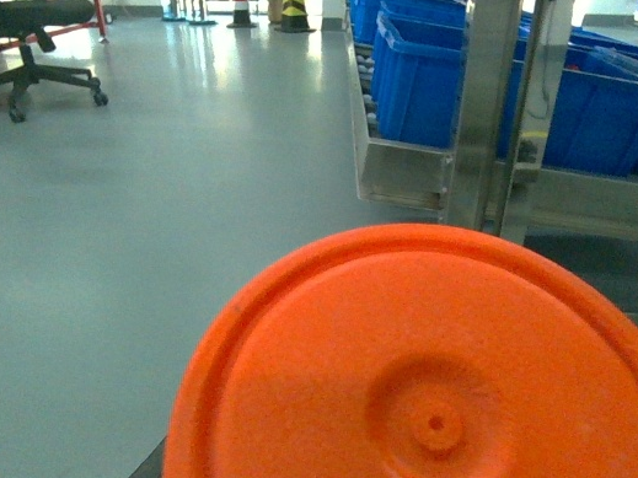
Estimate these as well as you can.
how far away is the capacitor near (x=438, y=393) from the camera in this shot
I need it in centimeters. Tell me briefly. The distance between the lens and the capacitor near (x=438, y=393) is 7.9 centimeters.
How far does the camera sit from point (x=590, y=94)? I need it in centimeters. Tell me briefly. The distance from the camera to point (x=590, y=94) is 79.2 centimeters.
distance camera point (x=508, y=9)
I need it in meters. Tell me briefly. The depth of point (x=508, y=9) is 0.644 meters.
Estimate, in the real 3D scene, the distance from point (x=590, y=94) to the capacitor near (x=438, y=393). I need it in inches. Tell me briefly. A string stretched from point (x=590, y=94) to the capacitor near (x=438, y=393) would measure 34.2 inches.
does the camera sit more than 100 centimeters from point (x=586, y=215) No.
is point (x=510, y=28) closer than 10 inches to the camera No.
